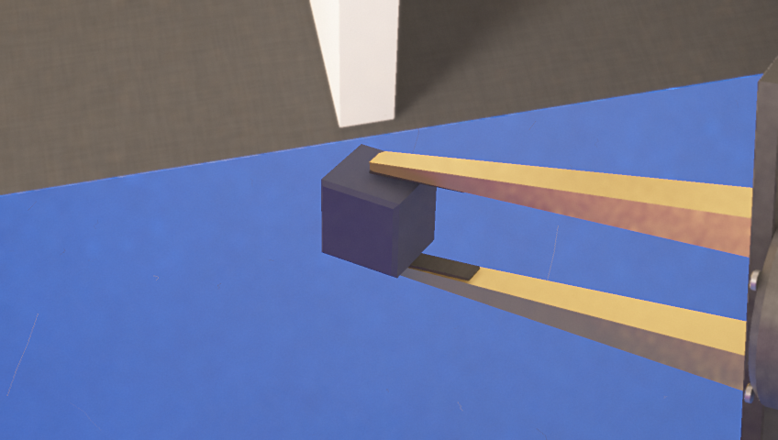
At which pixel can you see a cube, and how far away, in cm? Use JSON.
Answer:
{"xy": [374, 215], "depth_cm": 44.2}

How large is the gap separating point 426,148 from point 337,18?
972 millimetres

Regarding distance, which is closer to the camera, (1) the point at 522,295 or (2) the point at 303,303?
(1) the point at 522,295

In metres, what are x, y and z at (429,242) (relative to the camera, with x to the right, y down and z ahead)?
(0.012, 0.007, 0.466)

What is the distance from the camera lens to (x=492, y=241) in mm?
584

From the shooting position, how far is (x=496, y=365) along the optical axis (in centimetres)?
55.7

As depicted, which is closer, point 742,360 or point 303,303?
point 742,360

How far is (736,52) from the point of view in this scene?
5.812ft

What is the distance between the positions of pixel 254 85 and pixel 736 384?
1.35 m

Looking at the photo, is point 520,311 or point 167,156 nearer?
point 520,311

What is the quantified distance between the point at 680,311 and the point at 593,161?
181mm

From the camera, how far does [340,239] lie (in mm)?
453

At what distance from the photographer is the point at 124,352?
0.56 metres

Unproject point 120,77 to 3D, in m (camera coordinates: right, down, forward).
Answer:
(-0.295, -0.157, 1.735)

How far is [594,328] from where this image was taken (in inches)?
16.99

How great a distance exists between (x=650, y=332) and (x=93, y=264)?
0.23 m

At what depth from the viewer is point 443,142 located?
607 mm

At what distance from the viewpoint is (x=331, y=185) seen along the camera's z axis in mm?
446
